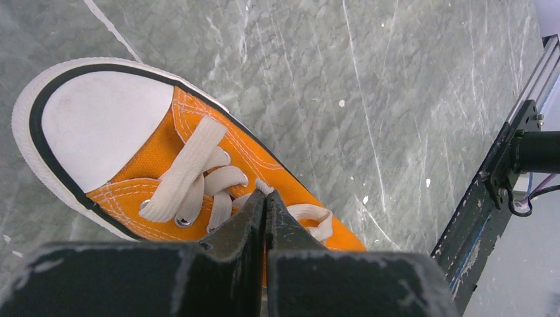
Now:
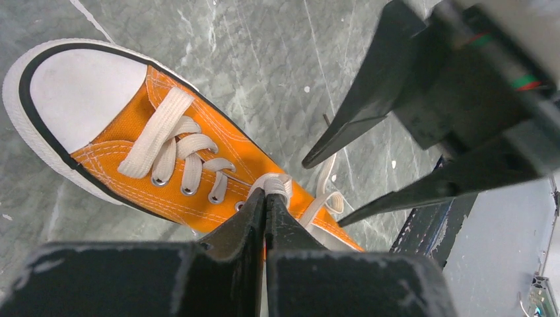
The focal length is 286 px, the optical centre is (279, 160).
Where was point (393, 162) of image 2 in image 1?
[428, 180]
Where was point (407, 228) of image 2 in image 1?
[437, 251]
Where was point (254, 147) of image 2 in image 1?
[286, 174]
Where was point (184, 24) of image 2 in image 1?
[213, 32]
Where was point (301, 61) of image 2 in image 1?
[337, 72]
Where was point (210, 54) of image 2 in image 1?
[240, 66]
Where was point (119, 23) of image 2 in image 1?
[143, 33]
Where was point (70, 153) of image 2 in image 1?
[85, 192]
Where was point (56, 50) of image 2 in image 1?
[72, 74]
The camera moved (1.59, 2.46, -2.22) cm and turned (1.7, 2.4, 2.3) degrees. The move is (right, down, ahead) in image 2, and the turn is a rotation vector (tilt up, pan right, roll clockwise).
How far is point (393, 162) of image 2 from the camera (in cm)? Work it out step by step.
Same point in image 1: (428, 180)
Lens distortion: small
Without the rotation = (428, 180) rotated by (-1.7, -2.4, -2.3) degrees = (414, 182)
Disparity in x = 414 - 393 = 21 px
Pixels from centre = 414 - 279 = 135 px
Depth = (focal length * move right - pixels from centre * move ahead) / disparity = (286 * 1.59 - 135 * (-2.22)) / 21 = (454.74 - (-299.7)) / 21 = 754.44 / 21 = 35.9 cm
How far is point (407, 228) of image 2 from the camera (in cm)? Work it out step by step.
Same point in image 1: (437, 251)
Lens distortion: small
Without the rotation = (437, 251) rotated by (-1.7, -2.4, -2.3) degrees = (427, 252)
Disparity in y = 252 - 228 = 24 px
Pixels from centre = 252 - 160 = 92 px
Depth = (focal length * move down - pixels from centre * move ahead) / disparity = (286 * 2.46 - 92 * (-2.22)) / 24 = (703.56 - (-204.24)) / 24 = 907.8 / 24 = 37.8 cm
